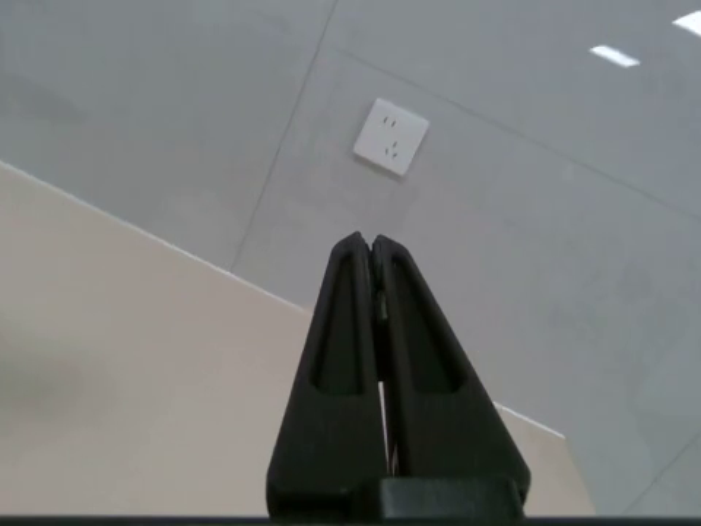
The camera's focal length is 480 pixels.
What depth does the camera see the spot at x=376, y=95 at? 27.1 inches
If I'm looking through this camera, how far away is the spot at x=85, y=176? 31.7 inches
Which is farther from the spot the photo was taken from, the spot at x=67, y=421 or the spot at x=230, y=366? The spot at x=230, y=366
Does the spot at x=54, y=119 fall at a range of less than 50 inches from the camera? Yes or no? Yes
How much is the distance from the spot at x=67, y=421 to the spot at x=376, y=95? 21.8 inches
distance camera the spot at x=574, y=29 24.3 inches
